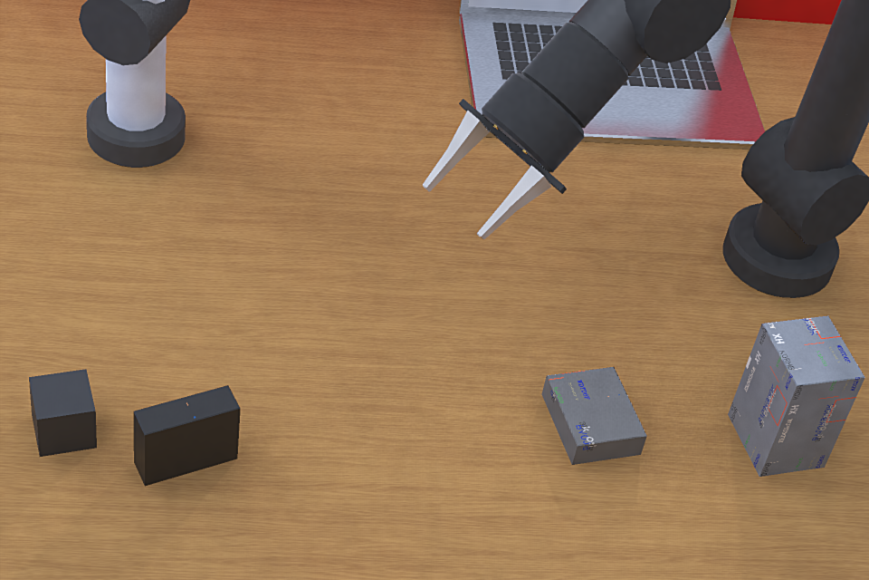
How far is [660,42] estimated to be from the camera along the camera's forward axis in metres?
1.356

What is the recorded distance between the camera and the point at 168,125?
1716 millimetres

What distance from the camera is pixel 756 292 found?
1.694 meters

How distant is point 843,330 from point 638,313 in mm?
214

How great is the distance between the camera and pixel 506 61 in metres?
1.909

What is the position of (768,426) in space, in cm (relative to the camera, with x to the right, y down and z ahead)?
(30.4, 12.4, 148.5)

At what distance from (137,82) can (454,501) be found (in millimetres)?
554

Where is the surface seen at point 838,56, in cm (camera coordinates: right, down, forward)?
(37.9, -21.9, 152.6)

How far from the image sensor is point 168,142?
1707 mm

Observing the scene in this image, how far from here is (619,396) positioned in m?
1.525

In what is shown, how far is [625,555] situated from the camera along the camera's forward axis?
1.429 m

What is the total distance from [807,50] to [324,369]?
83.4 centimetres

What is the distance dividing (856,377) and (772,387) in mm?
75

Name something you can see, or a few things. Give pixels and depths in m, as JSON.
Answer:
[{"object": "block", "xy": [62, 412], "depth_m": 1.401}]

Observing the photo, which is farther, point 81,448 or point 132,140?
point 132,140

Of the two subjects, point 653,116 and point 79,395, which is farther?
point 653,116

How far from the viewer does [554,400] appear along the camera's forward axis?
1.520 m

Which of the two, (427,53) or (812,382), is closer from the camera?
(812,382)
